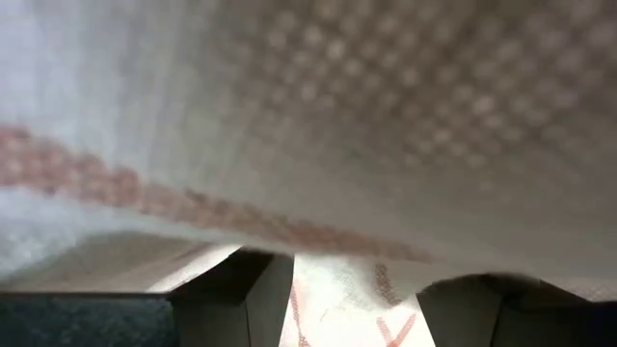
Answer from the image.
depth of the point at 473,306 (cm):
6.3
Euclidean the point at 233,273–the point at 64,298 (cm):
3.3
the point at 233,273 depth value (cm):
6.6
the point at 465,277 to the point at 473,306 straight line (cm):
0.6
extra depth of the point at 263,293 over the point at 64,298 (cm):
3.3
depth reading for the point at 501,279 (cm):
6.2
